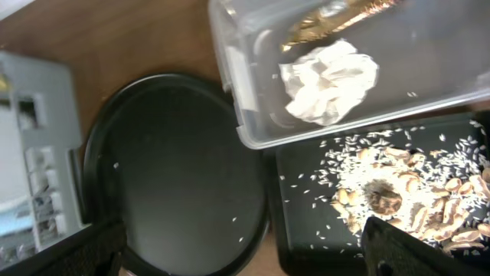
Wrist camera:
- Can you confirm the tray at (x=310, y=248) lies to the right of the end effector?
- yes
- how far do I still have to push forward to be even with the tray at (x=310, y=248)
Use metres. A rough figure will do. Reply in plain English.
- The remaining forward travel before the fingers are even with the tray at (x=310, y=248) is 0.19m.
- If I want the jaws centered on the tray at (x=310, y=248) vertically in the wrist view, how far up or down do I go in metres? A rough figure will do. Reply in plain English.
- In the gripper's frame, the tray at (x=310, y=248) sits relative to its pointing line, up or down, at 0.22m down.
